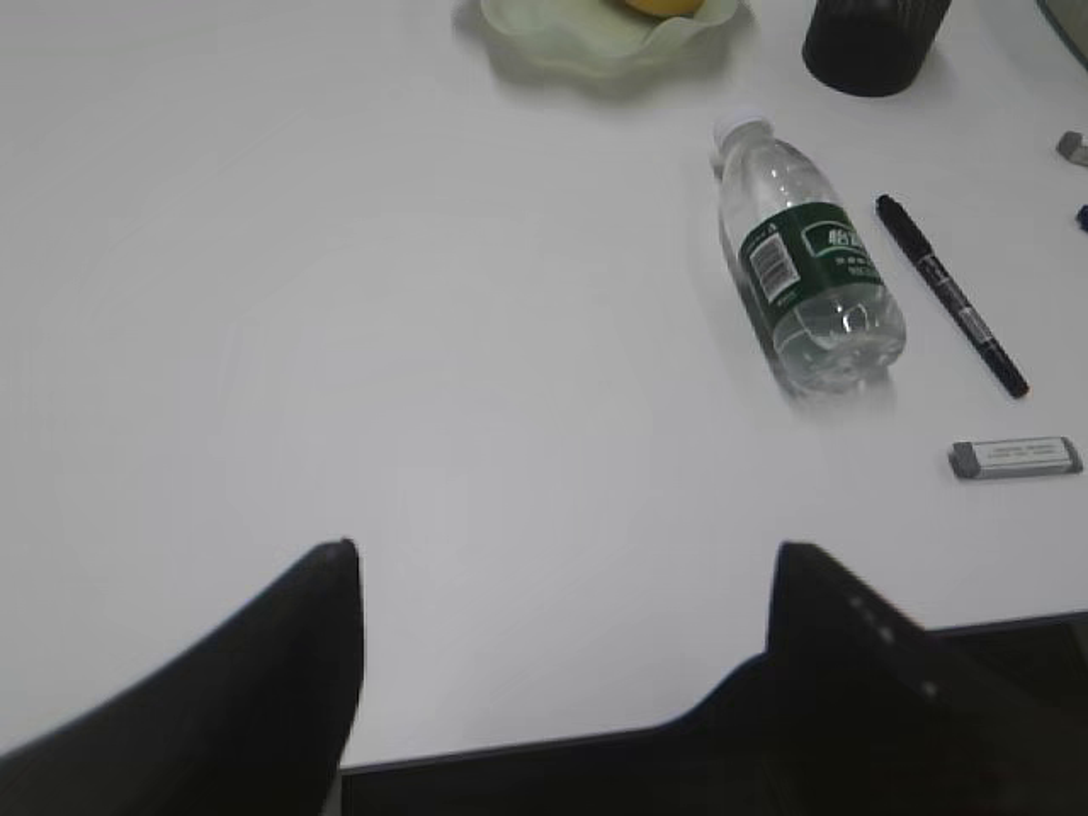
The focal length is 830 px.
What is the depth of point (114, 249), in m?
0.462
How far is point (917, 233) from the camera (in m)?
0.476
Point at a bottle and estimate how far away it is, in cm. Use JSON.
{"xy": [810, 272], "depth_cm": 40.1}
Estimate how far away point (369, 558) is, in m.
0.370
